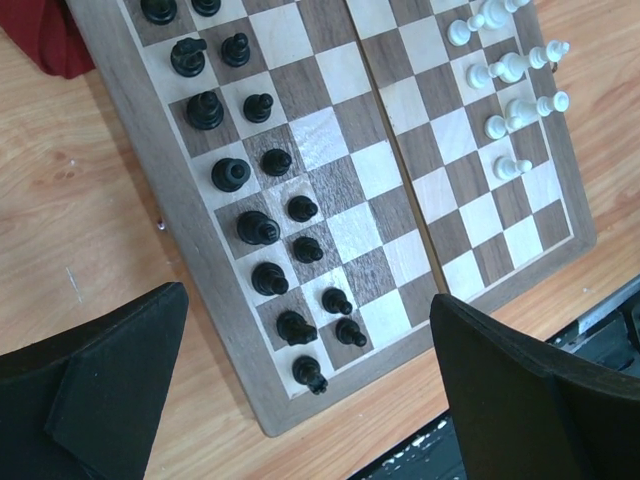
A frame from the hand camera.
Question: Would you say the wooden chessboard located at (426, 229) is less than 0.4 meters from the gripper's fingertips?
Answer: yep

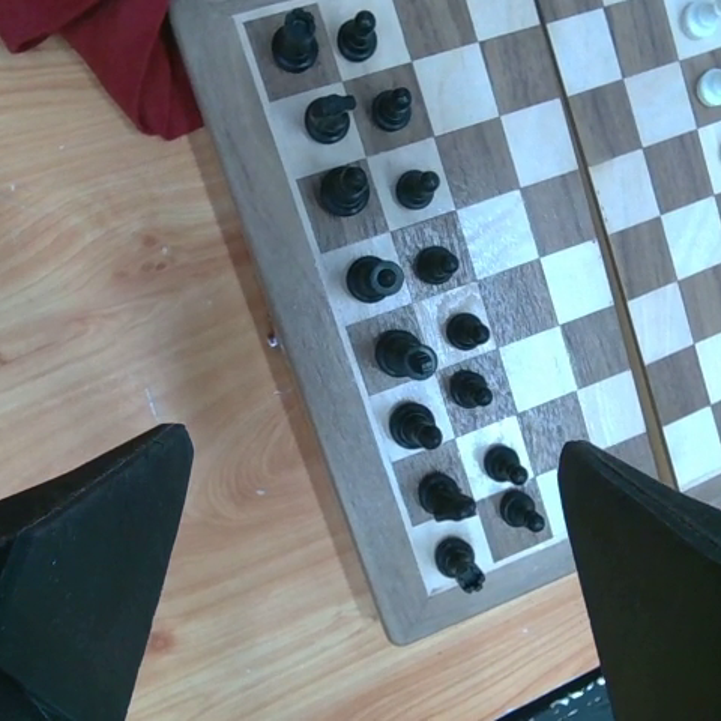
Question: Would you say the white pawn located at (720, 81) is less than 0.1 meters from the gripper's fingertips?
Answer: nope

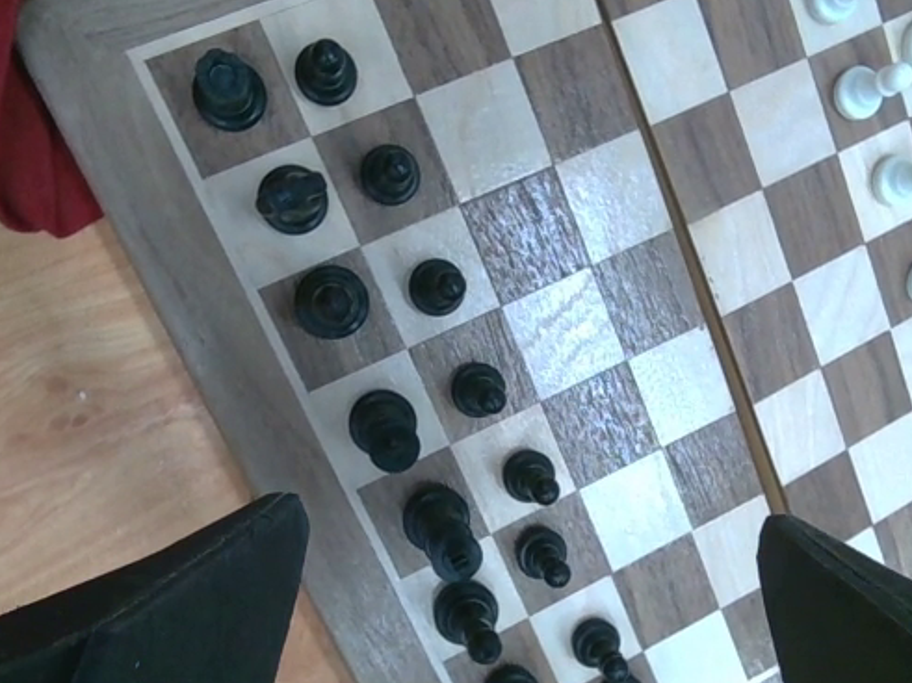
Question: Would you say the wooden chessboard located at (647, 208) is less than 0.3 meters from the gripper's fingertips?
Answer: yep

